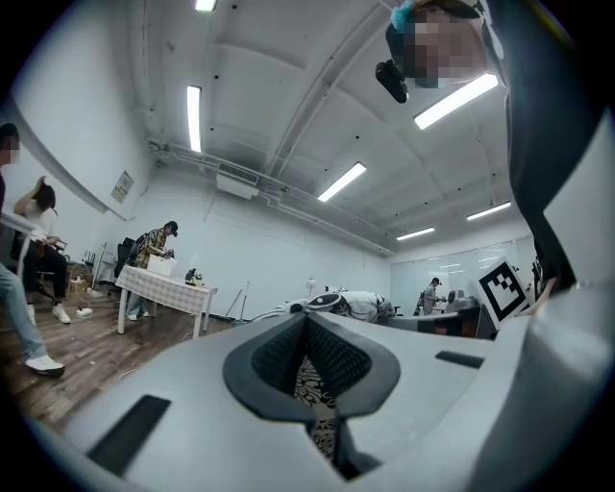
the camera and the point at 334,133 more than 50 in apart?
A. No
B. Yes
B.
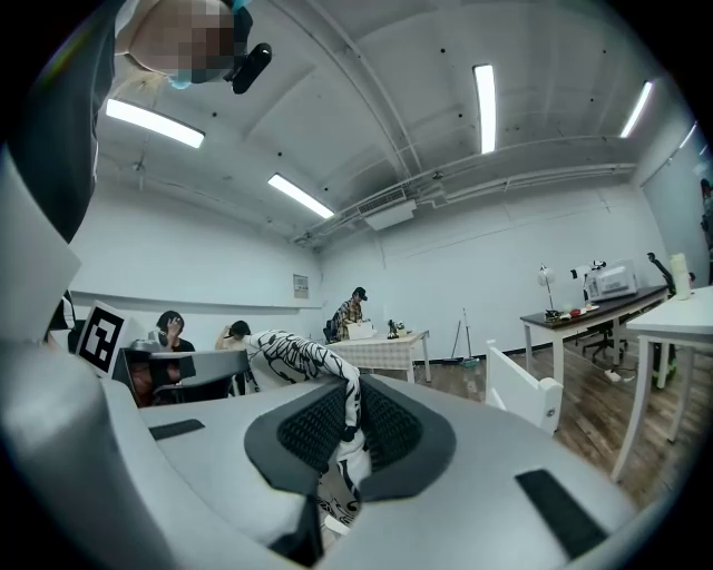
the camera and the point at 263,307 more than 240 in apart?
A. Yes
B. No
B.
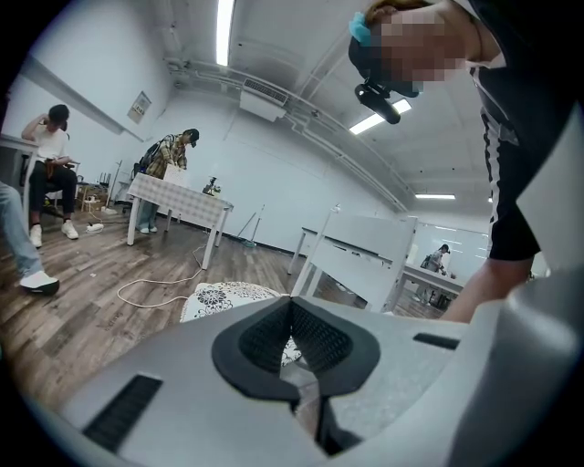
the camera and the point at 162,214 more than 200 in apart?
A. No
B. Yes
A.
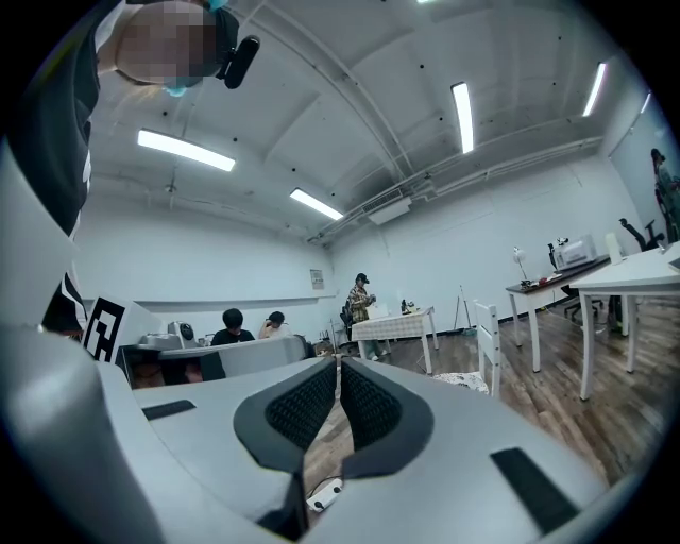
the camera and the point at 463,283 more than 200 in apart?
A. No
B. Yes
A.
